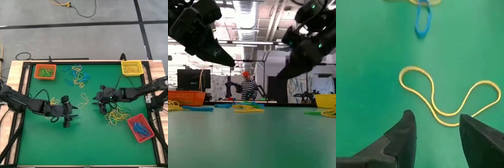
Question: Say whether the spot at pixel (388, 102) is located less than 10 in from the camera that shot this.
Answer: Yes.

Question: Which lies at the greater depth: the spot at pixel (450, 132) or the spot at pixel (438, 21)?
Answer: spot at pixel (438, 21)

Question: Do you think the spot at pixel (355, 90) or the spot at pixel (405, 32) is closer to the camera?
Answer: spot at pixel (355, 90)

